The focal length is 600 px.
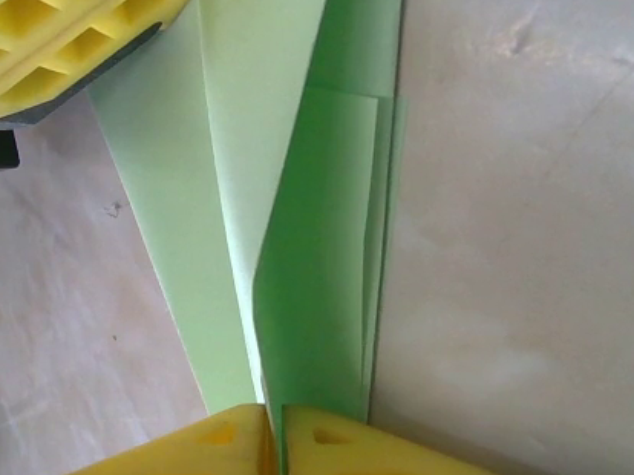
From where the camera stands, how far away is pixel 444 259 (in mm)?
76

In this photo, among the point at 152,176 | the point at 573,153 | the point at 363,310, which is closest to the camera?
the point at 573,153

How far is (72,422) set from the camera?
187 mm

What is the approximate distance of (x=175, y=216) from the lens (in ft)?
0.394

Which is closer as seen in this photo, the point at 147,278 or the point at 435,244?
the point at 435,244

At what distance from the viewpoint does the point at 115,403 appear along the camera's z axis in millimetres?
159

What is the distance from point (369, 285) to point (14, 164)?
0.333 feet

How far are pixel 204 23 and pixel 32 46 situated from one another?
0.031 metres

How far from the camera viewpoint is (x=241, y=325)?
0.357 feet

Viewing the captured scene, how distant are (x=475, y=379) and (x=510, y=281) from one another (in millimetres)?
14

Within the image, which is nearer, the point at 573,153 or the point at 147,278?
the point at 573,153

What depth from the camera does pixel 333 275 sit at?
0.088 m

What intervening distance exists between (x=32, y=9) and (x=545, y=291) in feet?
0.242

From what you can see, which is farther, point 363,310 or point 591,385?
point 363,310

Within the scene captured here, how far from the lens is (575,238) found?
64 millimetres

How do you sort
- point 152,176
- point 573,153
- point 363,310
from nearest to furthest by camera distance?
point 573,153
point 363,310
point 152,176

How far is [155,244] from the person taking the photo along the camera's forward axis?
0.129 metres

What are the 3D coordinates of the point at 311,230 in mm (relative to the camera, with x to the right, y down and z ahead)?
(-1, -1, 90)

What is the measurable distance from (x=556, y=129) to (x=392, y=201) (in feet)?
0.076

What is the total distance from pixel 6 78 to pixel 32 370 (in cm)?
15.2

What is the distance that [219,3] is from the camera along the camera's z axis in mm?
98

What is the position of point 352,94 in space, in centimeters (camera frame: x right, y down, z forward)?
(0.5, -1.9, 8.1)

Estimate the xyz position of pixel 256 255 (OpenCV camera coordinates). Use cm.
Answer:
(-1.0, 0.3, 10.0)
